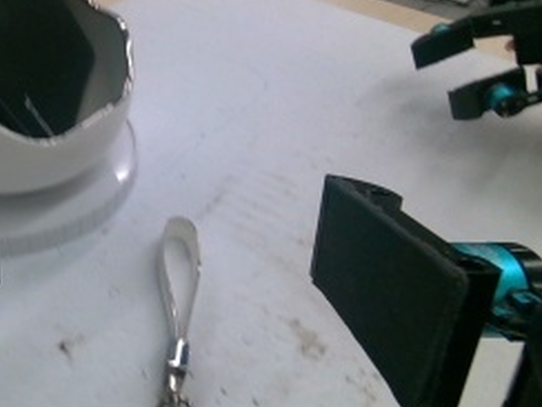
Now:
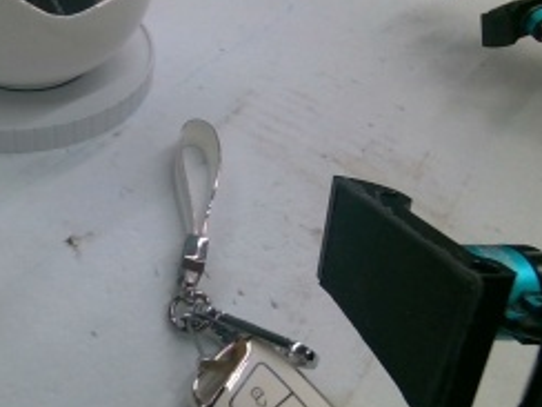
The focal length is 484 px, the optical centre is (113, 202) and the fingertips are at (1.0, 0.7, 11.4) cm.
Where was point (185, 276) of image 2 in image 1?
[169, 381]
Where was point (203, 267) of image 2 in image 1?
[185, 371]
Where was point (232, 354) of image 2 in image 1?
out of view
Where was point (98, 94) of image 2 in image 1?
[88, 193]
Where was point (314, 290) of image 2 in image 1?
[293, 383]
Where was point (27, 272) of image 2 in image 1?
[24, 380]
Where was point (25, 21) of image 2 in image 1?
[12, 148]
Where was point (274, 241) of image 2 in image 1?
[254, 335]
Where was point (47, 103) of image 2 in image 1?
[41, 205]
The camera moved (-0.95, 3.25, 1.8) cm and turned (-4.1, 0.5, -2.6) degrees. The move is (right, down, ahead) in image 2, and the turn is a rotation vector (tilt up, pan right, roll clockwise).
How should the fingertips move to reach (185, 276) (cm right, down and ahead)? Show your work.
In image 1: (169, 381)
Lens distortion: small
With the camera's turn undone = (169, 381) rotated by (4.1, -0.5, 2.6) degrees = (156, 345)
Disparity in y = 345 - 276 = 69 px
Pixels from centre = 345 - 202 = 143 px
Depth = (focal length · move down - pixels from centre · move ahead) / disparity = (484 · 3.25 - 143 · 1.8) / 69 = (1573 - 257.4) / 69 = 1315.6 / 69 = 19.1 cm
Right of the camera = (x - centre x) · depth / focal length = (185 - 113) · 19.1 / 484 = 2.8 cm
Down from the camera = (y - centre y) · depth / focal length = (276 - 202) · 19.1 / 484 = 2.9 cm
Offset = (right, down, depth) - fingertips = (2.8, 2.9, 19.1) - (1.0, 0.7, 11.4) = (1.8, 2.2, 7.7) cm
Is that point where the fingertips would close? no
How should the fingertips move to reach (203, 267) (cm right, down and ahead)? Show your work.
In image 1: (185, 371)
Lens distortion: small
With the camera's turn undone = (185, 371) rotated by (4.1, -0.5, 2.6) degrees = (172, 336)
Disparity in y = 336 - 267 = 69 px
Pixels from centre = 336 - 202 = 134 px
Depth = (focal length · move down - pixels from centre · move ahead) / disparity = (484 · 3.25 - 134 · 1.8) / 69 = (1573 - 241.2) / 69 = 1331.8 / 69 = 19.3 cm
Right of the camera = (x - centre x) · depth / focal length = (203 - 113) · 19.3 / 484 = 3.6 cm
Down from the camera = (y - centre y) · depth / focal length = (267 - 202) · 19.3 / 484 = 2.6 cm
Offset = (right, down, depth) - fingertips = (3.6, 2.6, 19.3) - (1.0, 0.7, 11.4) = (2.6, 1.9, 7.9) cm
Is that point where the fingertips would close? no
